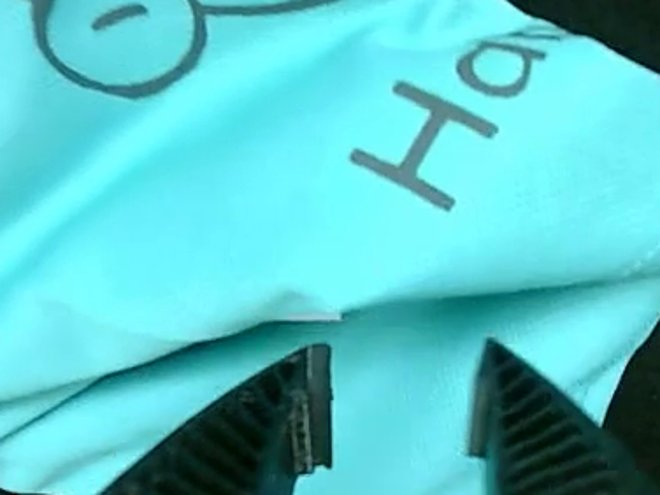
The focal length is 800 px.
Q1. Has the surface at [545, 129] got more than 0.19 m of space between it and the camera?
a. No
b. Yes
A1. a

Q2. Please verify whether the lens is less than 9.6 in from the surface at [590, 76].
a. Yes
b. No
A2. a

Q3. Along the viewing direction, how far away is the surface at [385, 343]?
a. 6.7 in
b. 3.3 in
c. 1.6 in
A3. a

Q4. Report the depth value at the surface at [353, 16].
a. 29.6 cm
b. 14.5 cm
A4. b

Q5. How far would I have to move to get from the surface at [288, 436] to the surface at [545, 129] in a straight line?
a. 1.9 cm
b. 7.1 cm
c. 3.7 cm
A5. b

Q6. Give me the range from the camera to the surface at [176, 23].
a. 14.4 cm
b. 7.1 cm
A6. a

